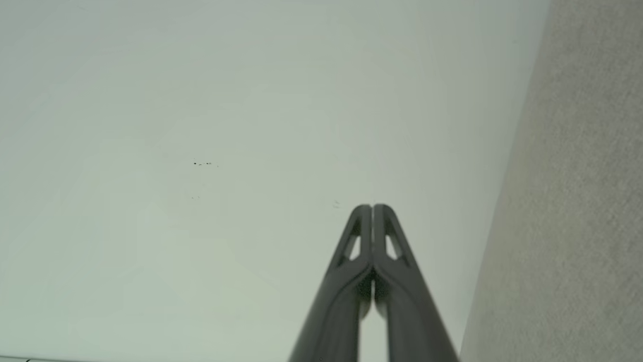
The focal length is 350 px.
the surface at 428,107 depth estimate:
55.0 centimetres
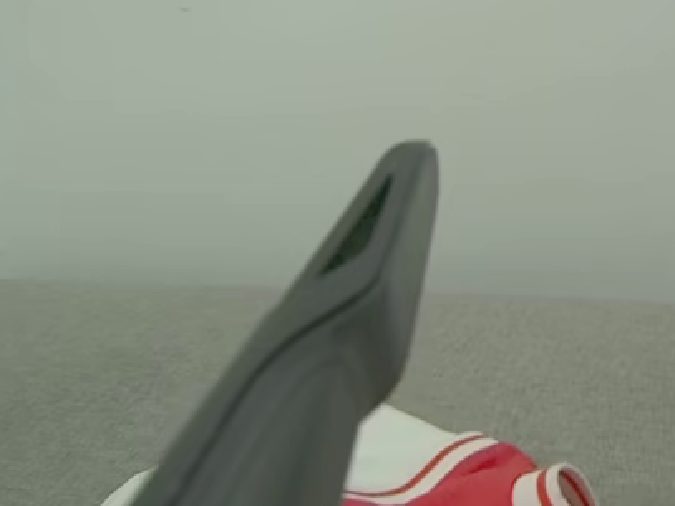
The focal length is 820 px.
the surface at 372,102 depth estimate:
65.5 centimetres
